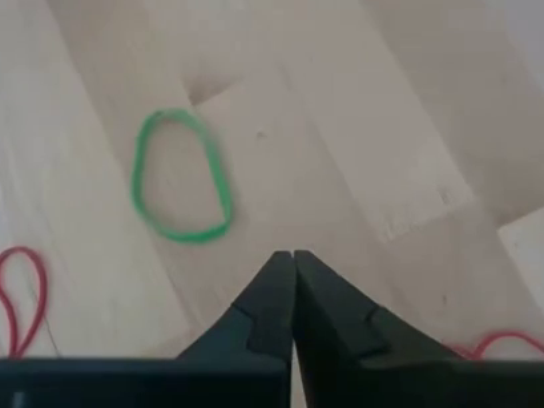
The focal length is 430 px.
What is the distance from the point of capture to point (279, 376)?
0.04m

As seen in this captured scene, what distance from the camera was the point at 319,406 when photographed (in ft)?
0.26

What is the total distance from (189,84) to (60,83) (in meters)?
0.07

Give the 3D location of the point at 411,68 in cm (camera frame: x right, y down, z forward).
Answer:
(6.4, -6.2, 20.2)

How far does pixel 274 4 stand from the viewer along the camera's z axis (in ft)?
0.70

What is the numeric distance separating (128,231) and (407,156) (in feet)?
0.45

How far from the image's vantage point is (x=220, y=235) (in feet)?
0.66

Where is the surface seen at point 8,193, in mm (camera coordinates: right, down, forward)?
(-136, -6, 216)

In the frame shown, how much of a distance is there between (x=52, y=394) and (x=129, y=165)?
0.618 ft

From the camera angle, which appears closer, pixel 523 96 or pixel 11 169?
pixel 523 96

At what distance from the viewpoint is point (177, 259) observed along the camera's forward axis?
0.20 m

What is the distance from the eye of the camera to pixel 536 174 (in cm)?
19.1

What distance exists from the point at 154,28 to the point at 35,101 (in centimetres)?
7.4

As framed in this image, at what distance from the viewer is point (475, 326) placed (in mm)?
187

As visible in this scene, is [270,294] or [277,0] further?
[277,0]

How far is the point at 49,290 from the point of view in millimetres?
208

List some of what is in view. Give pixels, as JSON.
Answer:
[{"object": "green band", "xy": [181, 177]}]

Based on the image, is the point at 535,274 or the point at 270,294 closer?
the point at 270,294
